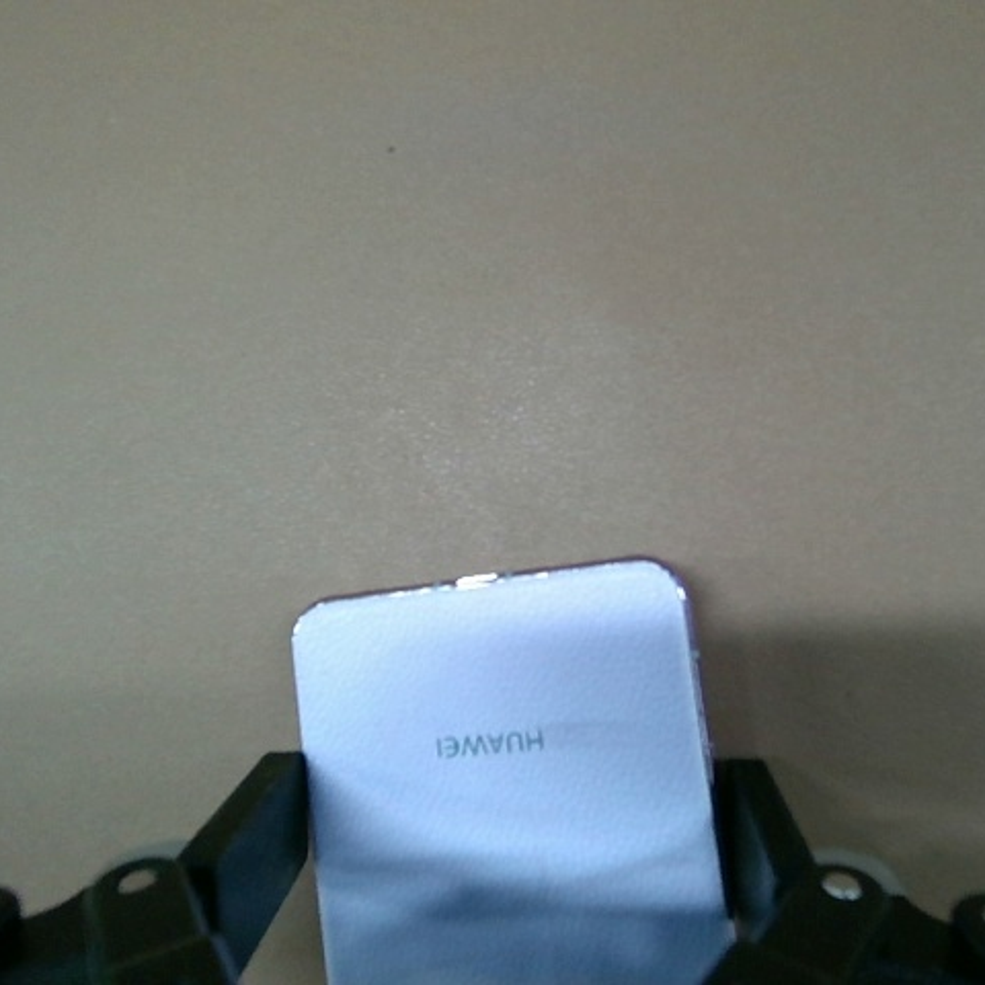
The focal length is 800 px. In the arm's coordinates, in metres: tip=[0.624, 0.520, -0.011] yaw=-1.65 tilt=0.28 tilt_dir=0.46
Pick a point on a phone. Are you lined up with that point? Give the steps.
Phone: at (503, 733)
Spot straight below the gripper: (523, 784)
Error right in the picture: about 0.002 m
Error up in the picture: about 0.014 m
Picture right, in the arm's axes = (cos(yaw), sin(yaw)) = (cos(-1.65), sin(-1.65)) = (-0.079, -0.997)
Picture up, in the arm's axes = (-sin(yaw), cos(yaw)) = (0.997, -0.079)
Move = error right * picture right + error up * picture up = 0.002 * (-0.079, -0.997) + 0.014 * (0.997, -0.079) = (0.014, -0.003) m
Goal = tip + move = (0.624, 0.520) + (0.014, -0.003) = (0.638, 0.517) m
Distance to move = sqrt(0.014^2 + (-0.003)^2) = 0.014 m
Lined up (within 0.02 m)? 0.014 < 0.02, so yes
